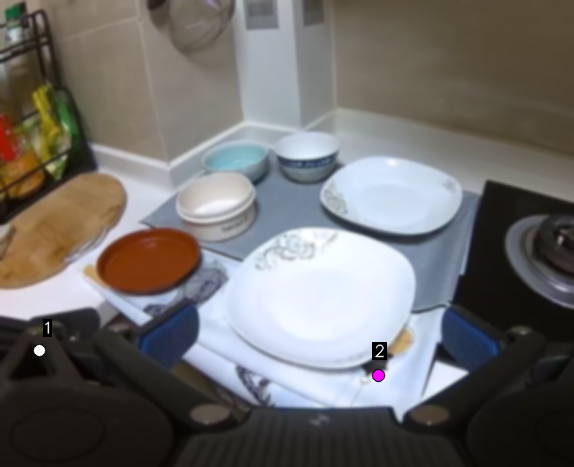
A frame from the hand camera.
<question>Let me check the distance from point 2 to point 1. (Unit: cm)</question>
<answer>33.2 cm.</answer>
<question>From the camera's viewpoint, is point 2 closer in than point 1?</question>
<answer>No.</answer>
